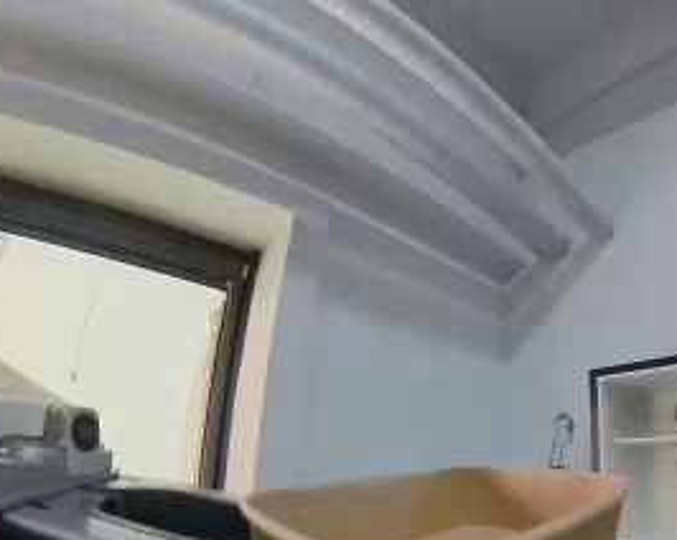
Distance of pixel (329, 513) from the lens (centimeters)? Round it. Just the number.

16

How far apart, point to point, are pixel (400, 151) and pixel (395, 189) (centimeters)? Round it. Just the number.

20

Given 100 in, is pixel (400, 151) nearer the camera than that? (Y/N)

Y

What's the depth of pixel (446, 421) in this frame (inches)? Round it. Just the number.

47

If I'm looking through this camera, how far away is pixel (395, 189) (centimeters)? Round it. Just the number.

134

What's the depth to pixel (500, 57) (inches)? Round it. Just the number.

77

